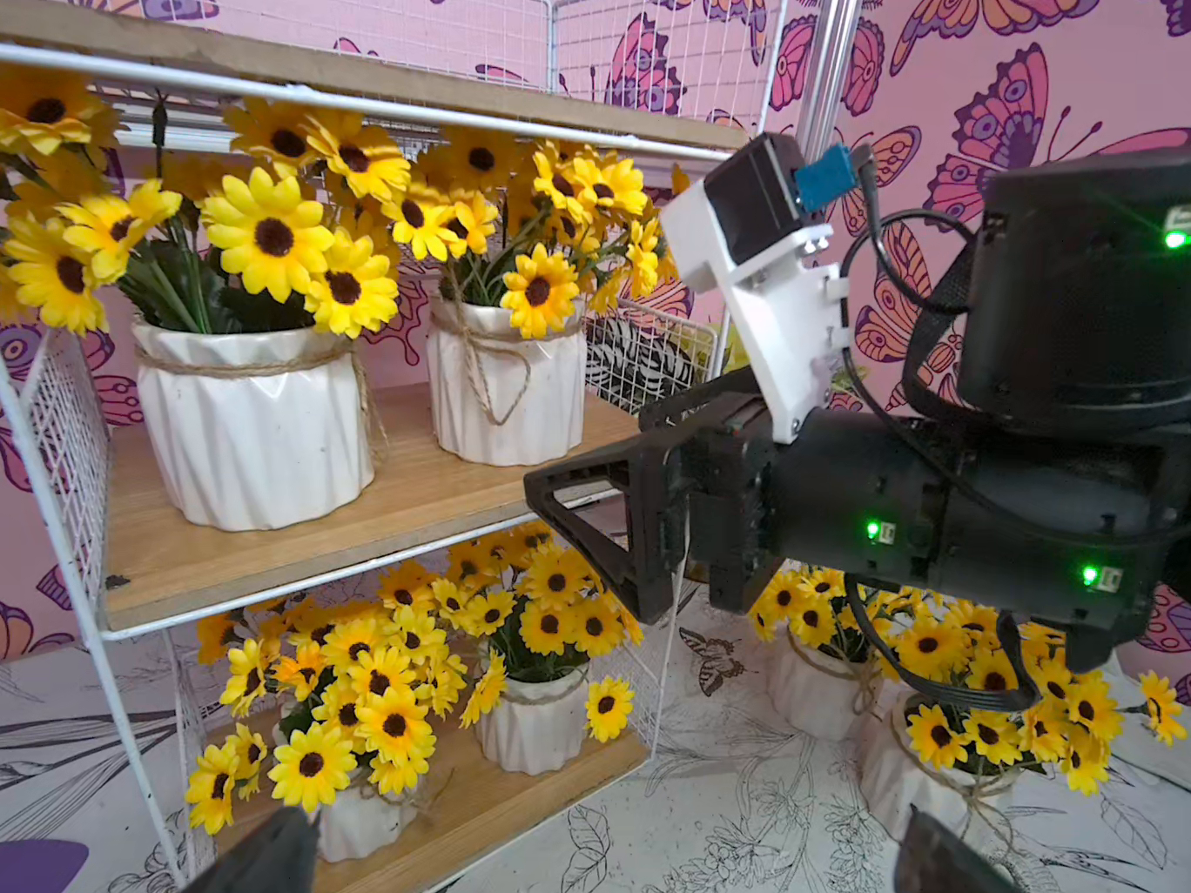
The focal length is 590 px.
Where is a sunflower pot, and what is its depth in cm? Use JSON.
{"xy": [259, 444], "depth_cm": 24.1}
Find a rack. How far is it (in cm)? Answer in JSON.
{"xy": [149, 571], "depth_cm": 23.2}
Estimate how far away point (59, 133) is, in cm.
17.3
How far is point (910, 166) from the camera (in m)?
0.721
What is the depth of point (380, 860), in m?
0.383
